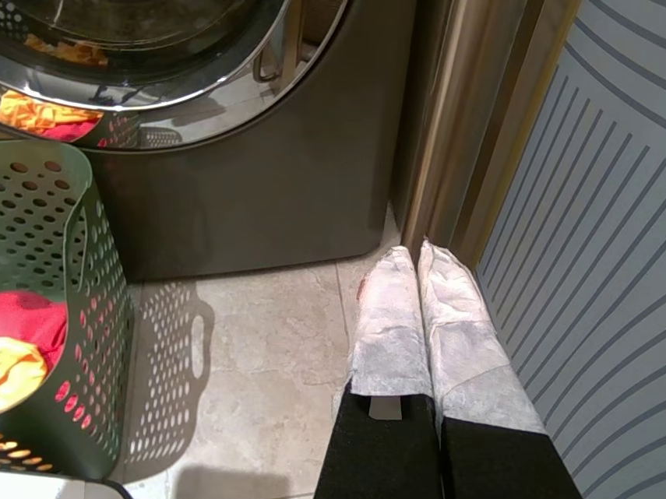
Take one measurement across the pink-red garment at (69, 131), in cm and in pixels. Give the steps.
Actual size ≈ 5.9 cm
Edge pixels: (42, 135), (91, 129)
Size in pixels = √((91 − 42)² + (135 − 129)²) = 49 px
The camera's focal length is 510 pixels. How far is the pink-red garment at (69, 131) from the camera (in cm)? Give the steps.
Depth = focal length × actual size ÷ size in pixels = 510 × 5.9 ÷ 49 = 61.4 cm
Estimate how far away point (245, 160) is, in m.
0.691
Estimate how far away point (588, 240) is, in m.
0.238
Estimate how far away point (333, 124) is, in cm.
67.5
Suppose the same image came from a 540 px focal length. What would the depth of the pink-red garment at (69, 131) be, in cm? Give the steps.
Depth = focal length × actual size ÷ size in pixels = 540 × 5.9 ÷ 49 = 65.0 cm
